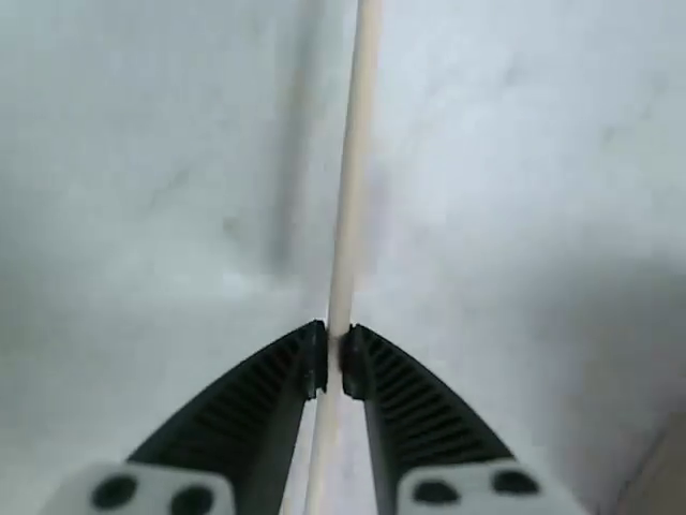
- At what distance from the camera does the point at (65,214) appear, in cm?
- 14.7 cm
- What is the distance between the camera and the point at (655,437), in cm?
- 16.6 cm
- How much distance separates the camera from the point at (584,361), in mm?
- 160 mm
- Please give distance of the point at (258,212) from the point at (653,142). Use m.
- 0.118 m
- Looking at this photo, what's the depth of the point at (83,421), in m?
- 0.164 m
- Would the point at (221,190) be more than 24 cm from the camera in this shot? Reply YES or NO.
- NO
